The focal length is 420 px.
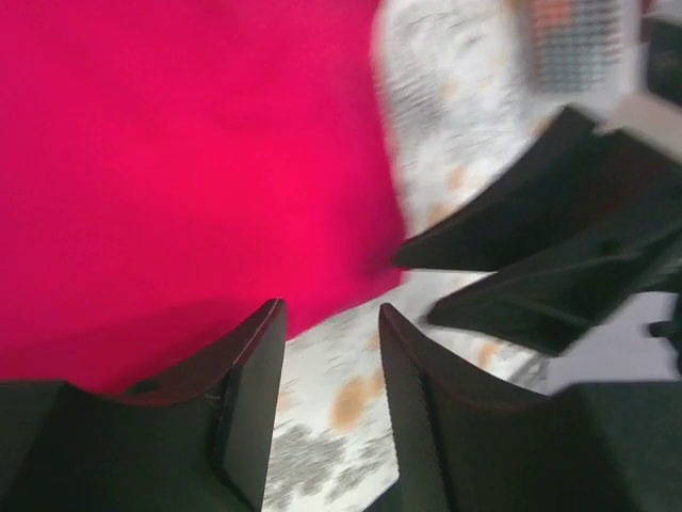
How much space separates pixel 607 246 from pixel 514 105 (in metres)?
0.393

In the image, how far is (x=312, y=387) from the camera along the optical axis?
0.292 metres

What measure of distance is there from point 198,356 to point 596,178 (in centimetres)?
19.8

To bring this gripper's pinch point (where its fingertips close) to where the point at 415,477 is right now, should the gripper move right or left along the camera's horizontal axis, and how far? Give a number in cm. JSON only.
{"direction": "right", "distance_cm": 1.9}

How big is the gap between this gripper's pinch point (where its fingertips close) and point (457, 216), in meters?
0.096

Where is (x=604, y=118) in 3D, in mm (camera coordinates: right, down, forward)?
(131, -68, 198)

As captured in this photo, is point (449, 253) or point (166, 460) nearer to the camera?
point (166, 460)

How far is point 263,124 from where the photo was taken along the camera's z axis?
21.1 centimetres

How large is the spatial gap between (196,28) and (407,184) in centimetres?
21.2

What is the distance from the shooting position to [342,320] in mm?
307

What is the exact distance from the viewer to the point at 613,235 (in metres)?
0.170

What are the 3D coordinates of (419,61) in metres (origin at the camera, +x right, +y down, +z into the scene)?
(0.071, -0.162, 0.340)

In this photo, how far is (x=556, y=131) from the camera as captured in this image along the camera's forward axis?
20.4cm

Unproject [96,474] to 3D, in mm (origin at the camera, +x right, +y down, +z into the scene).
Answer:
(-24, 22, 42)

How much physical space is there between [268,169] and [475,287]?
0.383 feet

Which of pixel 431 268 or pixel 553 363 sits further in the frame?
pixel 553 363

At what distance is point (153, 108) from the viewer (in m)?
0.173

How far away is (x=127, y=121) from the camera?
0.166 metres

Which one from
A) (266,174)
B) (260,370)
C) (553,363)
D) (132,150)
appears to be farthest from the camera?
(553,363)

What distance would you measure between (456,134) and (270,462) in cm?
32.7

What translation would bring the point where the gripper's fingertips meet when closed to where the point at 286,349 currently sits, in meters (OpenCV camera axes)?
(-0.028, 0.039, 0.118)

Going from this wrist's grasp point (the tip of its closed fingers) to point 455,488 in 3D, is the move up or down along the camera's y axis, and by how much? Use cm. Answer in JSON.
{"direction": "down", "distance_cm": 1.8}

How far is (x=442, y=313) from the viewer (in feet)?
0.596

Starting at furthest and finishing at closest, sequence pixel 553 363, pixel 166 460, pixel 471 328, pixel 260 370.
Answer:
1. pixel 553 363
2. pixel 471 328
3. pixel 260 370
4. pixel 166 460

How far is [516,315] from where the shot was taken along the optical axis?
194 millimetres

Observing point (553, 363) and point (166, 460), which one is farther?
point (553, 363)

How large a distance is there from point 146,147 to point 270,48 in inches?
3.19
